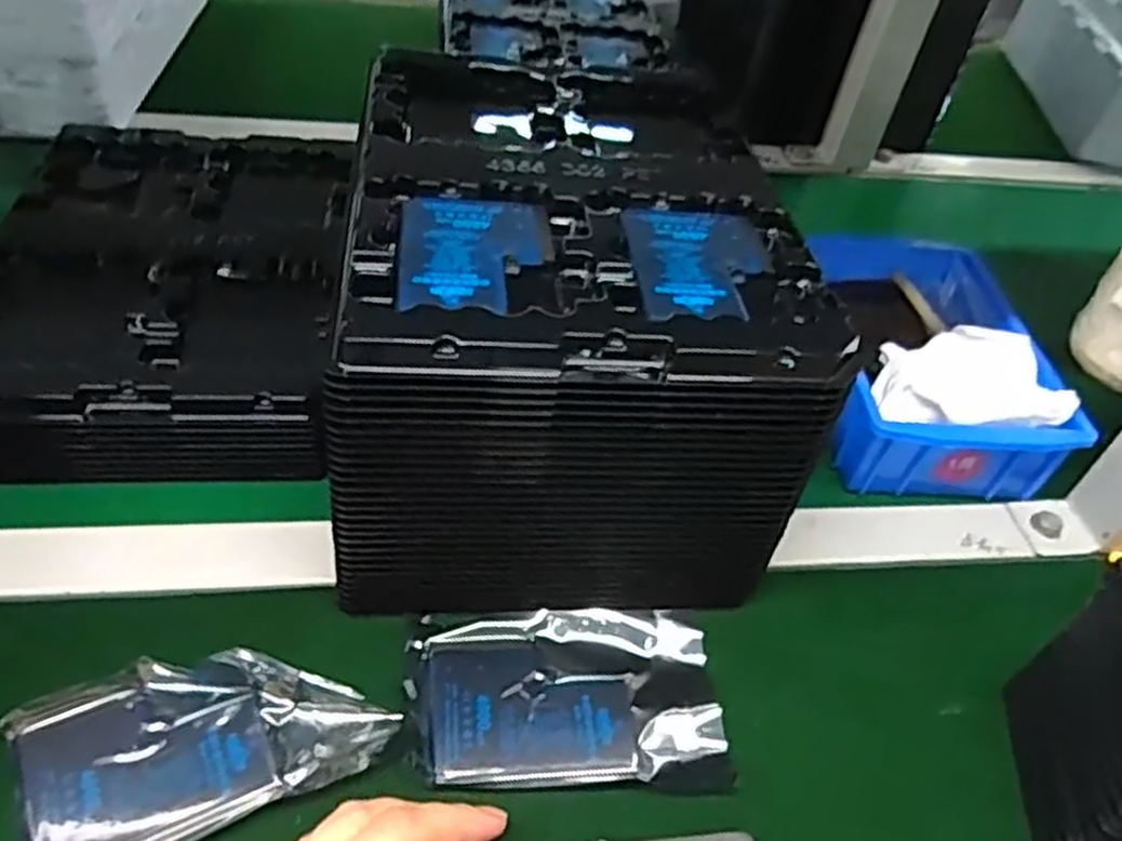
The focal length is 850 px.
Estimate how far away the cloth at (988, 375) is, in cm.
53.1
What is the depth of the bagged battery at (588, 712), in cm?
39.7
